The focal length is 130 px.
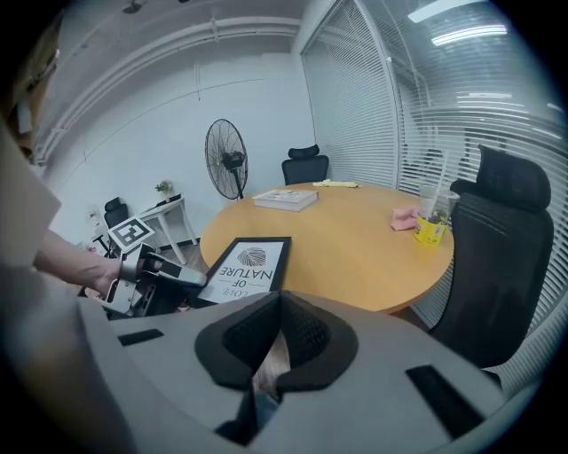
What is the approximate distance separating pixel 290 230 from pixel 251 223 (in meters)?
0.152

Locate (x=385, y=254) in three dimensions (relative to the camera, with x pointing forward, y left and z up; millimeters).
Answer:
(229, -209, -62)

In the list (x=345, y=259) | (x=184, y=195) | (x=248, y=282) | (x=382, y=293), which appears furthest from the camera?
(x=184, y=195)

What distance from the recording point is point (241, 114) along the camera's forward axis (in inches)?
54.70

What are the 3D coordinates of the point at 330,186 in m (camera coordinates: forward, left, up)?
(0.821, -0.310, 0.243)

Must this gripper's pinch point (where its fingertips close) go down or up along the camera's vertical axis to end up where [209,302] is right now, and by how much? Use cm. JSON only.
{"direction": "down", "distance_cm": 7.3}

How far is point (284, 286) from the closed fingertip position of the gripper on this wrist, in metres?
0.115

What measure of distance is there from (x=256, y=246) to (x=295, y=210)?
242 mm

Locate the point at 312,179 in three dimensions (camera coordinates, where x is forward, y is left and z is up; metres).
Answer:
(1.379, -0.324, 0.479)

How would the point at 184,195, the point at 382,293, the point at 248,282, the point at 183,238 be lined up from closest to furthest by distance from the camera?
the point at 382,293 < the point at 248,282 < the point at 184,195 < the point at 183,238

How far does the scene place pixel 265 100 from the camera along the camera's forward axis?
1.352m

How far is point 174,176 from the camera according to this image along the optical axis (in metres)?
1.503

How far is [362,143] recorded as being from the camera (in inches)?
33.12

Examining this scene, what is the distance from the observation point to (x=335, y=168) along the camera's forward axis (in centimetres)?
127.7

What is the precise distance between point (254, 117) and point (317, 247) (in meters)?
1.858

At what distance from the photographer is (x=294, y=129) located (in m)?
1.496

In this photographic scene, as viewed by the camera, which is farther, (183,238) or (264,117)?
(183,238)

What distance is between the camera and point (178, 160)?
4.735ft

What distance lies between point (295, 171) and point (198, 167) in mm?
1278

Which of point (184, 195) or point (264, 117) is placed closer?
point (264, 117)

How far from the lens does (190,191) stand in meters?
1.637

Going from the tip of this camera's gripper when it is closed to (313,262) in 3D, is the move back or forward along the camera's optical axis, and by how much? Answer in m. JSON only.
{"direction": "forward", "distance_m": 0.143}

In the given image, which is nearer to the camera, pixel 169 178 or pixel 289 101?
pixel 289 101

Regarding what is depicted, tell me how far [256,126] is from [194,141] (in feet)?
2.720

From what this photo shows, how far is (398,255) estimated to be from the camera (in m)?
0.218

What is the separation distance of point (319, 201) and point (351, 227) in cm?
25.5

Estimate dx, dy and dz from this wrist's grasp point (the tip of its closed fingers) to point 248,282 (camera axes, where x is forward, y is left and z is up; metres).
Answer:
(0.111, 0.051, -0.048)
